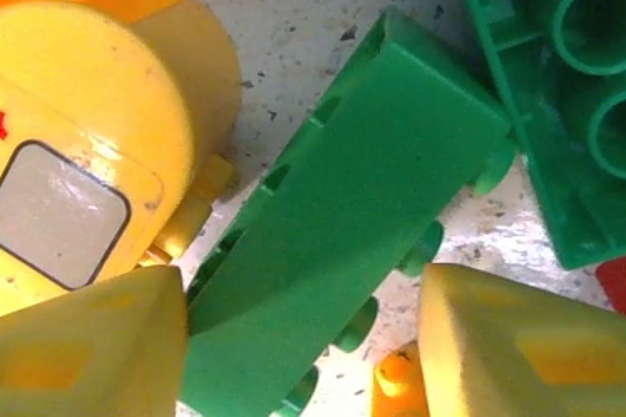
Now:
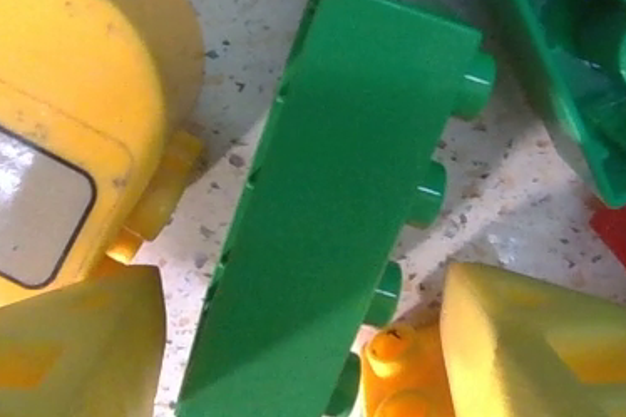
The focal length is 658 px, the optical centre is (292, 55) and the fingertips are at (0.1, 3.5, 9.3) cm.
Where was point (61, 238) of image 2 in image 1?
[98, 249]
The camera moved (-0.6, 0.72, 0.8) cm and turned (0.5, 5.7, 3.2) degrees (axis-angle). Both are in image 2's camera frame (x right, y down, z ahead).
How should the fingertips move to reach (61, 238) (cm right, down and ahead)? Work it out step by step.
Match in image 1: (98, 249)
Lens distortion: small
Without the rotation = (98, 249) rotated by (-0.5, -5.7, -3.2) degrees = (36, 275)
Shift in y = 275 − 238 = 37 px
Pixels from centre = 275 − 55 = 220 px
Depth = (focal length × move down − pixels from centre × move ahead) / shift = (658 × 0.72 − 220 × 0.8) / 37 = (473.76 − 176) / 37 = 297.76 / 37 = 8.0 cm
Right of the camera = (x − centre x) × depth / focal length = (61 − 292) × 8.0 / 658 = -2.8 cm
Down from the camera = (y − centre y) × depth / focal length = (238 − 55) × 8.0 / 658 = 2.2 cm
Offset = (right, down, depth) − fingertips = (-2.8, 2.2, 8.0) − (0.1, 3.5, 9.3) = (-2.9, -1.3, -1.3) cm
Between the fingers? maybe
